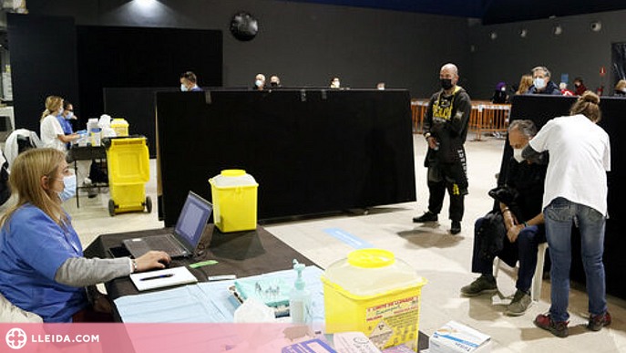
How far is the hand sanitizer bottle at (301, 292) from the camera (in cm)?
177.2
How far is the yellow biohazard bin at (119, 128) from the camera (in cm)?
708.6
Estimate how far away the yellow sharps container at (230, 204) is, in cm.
306.6
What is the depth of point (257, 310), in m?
1.670
